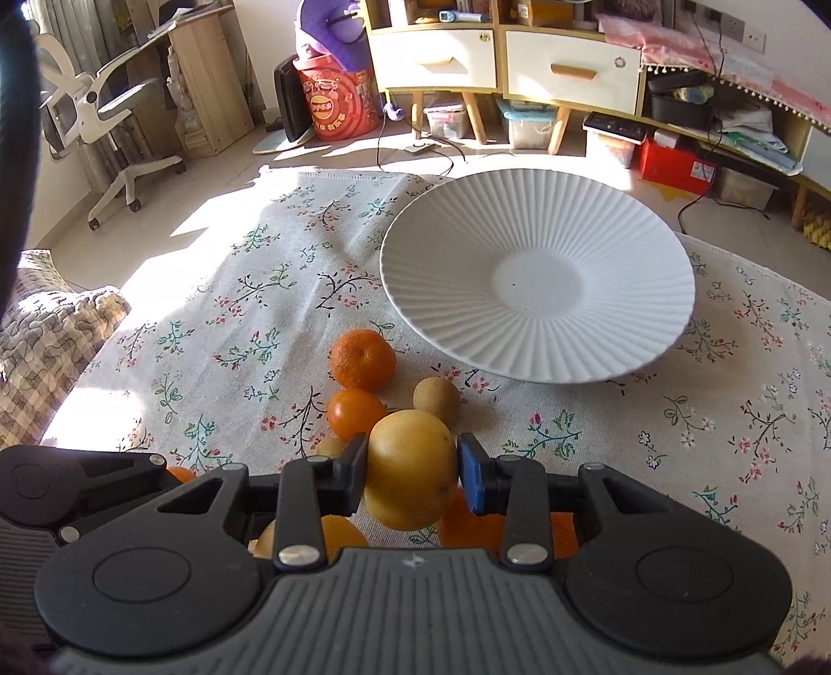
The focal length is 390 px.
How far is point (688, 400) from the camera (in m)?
0.19
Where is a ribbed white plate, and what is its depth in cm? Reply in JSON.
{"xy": [532, 275], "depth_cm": 26.3}
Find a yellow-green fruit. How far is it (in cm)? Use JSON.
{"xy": [411, 470], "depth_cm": 11.7}
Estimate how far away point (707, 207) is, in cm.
78.8
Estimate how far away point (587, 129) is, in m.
0.86
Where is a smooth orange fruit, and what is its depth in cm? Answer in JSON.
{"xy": [362, 359], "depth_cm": 21.1}
